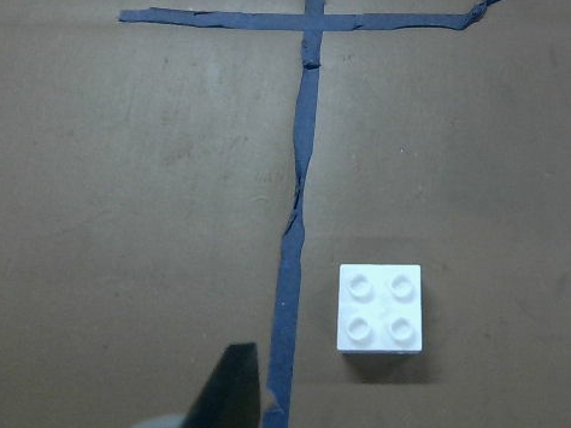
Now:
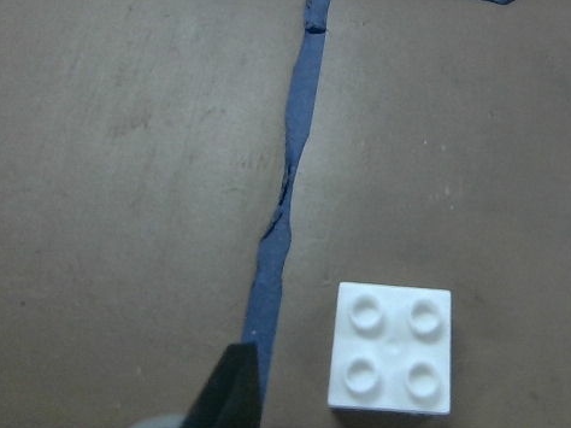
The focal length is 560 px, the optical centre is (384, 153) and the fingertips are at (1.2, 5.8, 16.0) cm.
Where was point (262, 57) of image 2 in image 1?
[271, 92]
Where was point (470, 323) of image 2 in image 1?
[440, 286]
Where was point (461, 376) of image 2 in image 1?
[434, 324]
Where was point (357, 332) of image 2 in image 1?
[354, 299]
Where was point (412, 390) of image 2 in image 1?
[394, 336]
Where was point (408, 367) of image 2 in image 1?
[391, 321]
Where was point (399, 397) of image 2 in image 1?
[386, 341]
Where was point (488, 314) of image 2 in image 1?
[453, 278]
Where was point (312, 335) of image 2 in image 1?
[325, 302]
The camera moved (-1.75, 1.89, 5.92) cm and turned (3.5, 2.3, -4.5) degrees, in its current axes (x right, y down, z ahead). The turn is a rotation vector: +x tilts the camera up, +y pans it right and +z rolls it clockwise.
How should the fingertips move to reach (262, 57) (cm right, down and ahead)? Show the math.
In image 1: (271, 92)
Lens distortion: small
With the camera's turn undone = (271, 92) rotated by (-3.5, -2.3, 4.5) degrees = (252, 116)
Parallax in y = 116 - 57 = 59 px
Pixels from centre = 116 - 153 = -37 px
Depth = (focal length * move down - pixels from centre * move ahead) / parallax = (560 * 1.89 - (-37) * 5.92) / 59 = (1058.4 - (-219.04)) / 59 = 1277.44 / 59 = 21.7 cm
Right of the camera = (x - centre x) * depth / focal length = (262 - 384) * 21.7 / 560 = -4.7 cm
Down from the camera = (y - centre y) * depth / focal length = (57 - 153) * 21.7 / 560 = -3.7 cm
From the fingertips = (right, down, depth) - fingertips = (-4.7, -3.7, 21.7) - (1.2, 5.8, 16.0) = (-5.9, -9.5, 5.7) cm
Is that point where the fingertips would close? no
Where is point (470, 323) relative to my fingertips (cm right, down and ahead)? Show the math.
In image 1: (440, 286)
Lens distortion: small
With the camera's turn undone = (440, 286) rotated by (-3.5, -2.3, 4.5) degrees = (406, 325)
Parallax in x = 406 - 470 = -64 px
Pixels from centre = 406 - 384 = 22 px
Depth = (focal length * move right - pixels from centre * move ahead) / parallax = (560 * (-1.75) - 22 * 5.92) / (-64) = (-980 - 130.24) / (-64) = -1110.24 / (-64) = 17.3 cm
Right of the camera = (x - centre x) * depth / focal length = (470 - 384) * 17.3 / 560 = 2.7 cm
Down from the camera = (y - centre y) * depth / focal length = (323 - 153) * 17.3 / 560 = 5.3 cm
From the fingertips = (right, down, depth) - fingertips = (2.7, 5.3, 17.3) - (1.2, 5.8, 16.0) = (1.5, -0.5, 1.3) cm
Is that point where the fingertips would close? maybe
